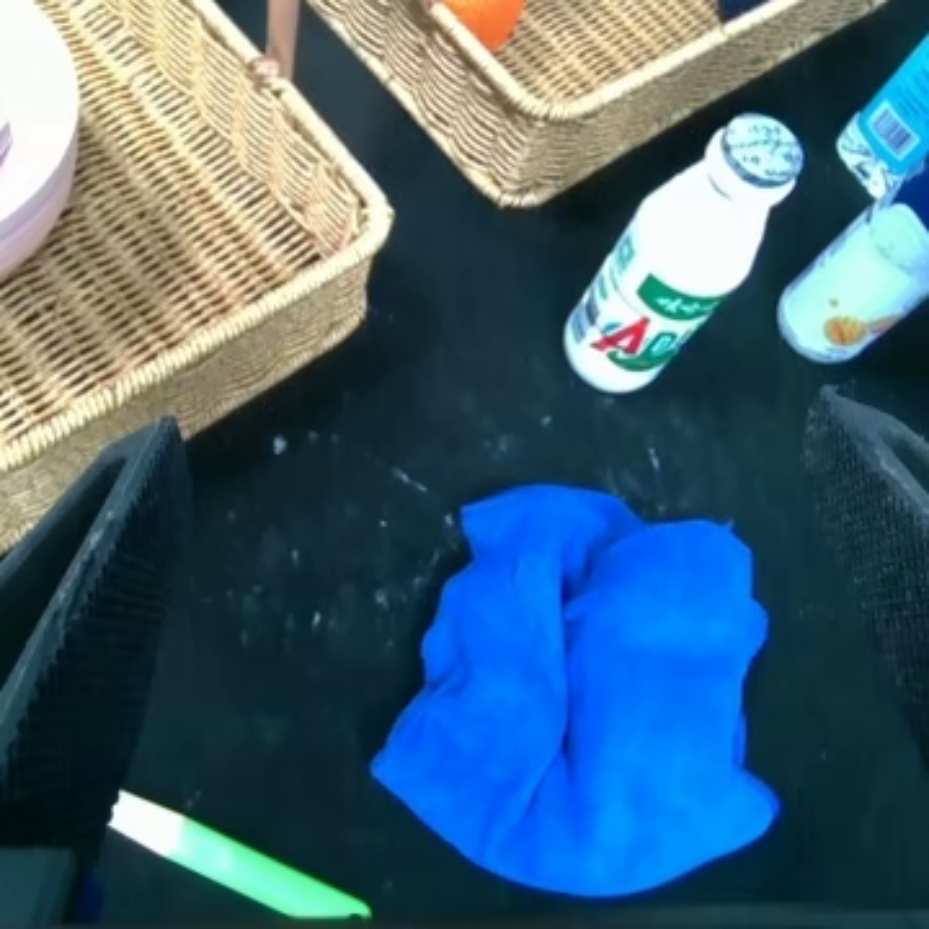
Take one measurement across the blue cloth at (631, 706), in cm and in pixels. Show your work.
Real size ~ 12.3 cm
Edge pixels: (423, 651), (744, 737)
Size in pixels = sqrt((744 - 423)**2 + (737 - 651)**2) = 332 px
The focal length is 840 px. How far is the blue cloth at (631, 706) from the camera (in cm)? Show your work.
Depth = focal length * real size / size in pixels = 840 * 12.3 / 332 = 31.1 cm
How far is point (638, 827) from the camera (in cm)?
29.3
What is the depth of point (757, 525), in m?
0.400
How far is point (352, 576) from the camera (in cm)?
35.0
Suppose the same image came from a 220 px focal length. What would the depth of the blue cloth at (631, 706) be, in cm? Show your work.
Depth = focal length * real size / size in pixels = 220 * 12.3 / 332 = 8.2 cm
